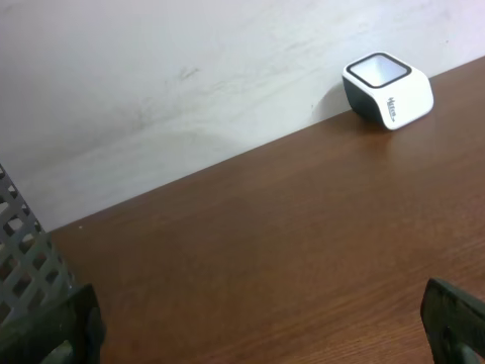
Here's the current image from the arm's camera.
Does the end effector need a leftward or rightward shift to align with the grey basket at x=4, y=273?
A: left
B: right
A: left
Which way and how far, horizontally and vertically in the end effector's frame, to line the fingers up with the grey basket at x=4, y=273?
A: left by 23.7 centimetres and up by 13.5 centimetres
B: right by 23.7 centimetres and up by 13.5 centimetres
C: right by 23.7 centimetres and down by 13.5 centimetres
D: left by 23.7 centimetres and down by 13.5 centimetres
D: left by 23.7 centimetres and down by 13.5 centimetres
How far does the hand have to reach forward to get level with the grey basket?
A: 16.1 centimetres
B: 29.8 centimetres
A: 16.1 centimetres
